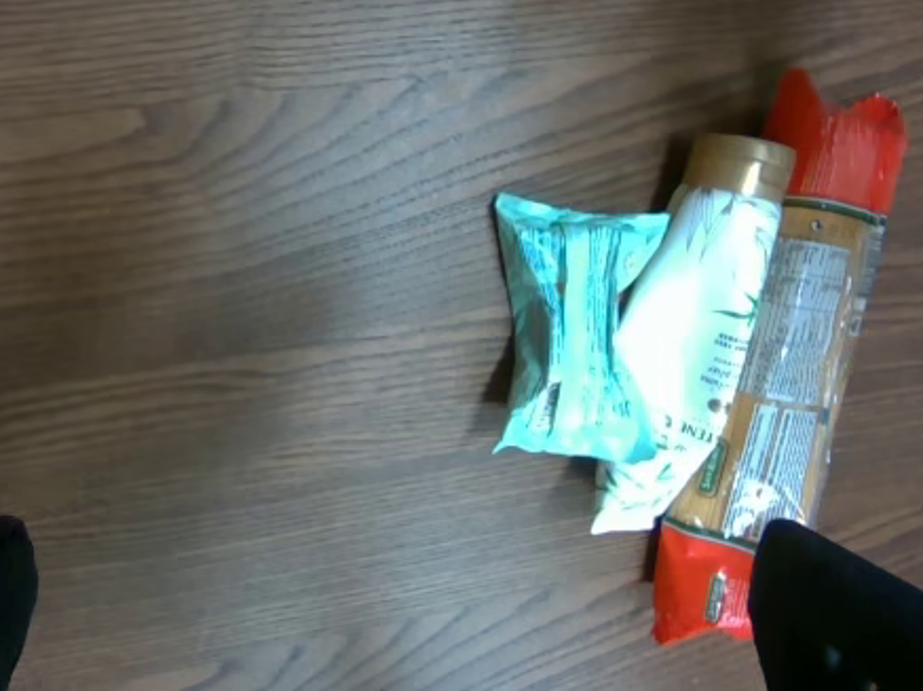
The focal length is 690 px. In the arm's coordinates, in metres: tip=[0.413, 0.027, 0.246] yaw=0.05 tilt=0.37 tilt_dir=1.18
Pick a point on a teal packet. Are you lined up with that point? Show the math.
Teal packet: pixel (575, 254)
Spot straight below the gripper: (297, 319)
Offset right in the image ≈ 0.128 m
Offset up in the image ≈ 0.035 m
Image right, in the arm's axes = (cos(yaw), sin(yaw)) = (cos(0.05), sin(0.05)) = (0.999, 0.050)
Image up, in the arm's axes = (-sin(yaw), cos(yaw)) = (-0.050, 0.999)
Move = offset right × image right + offset up × image up = 0.128 × (0.999, 0.050) + 0.035 × (-0.050, 0.999) = (0.126, 0.041) m
Target = tip + move = (0.413, 0.027) + (0.126, 0.041) = (0.539, 0.068) m
Length of the move = √(0.126² + 0.041²) = 0.133 m
Lined up (within 0.02 m)? 0.133 ≥ 0.02, so no
